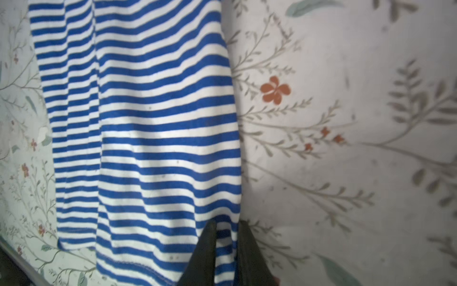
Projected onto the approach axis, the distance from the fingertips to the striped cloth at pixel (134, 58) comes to 5.7cm.
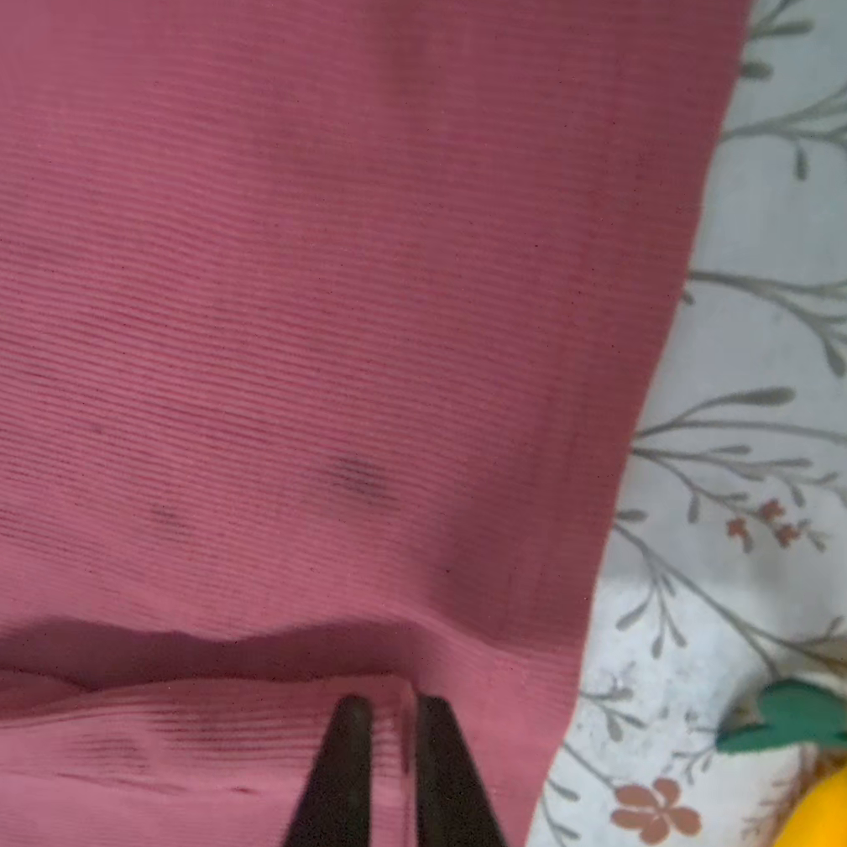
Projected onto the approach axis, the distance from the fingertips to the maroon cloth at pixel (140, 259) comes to 3.3cm.
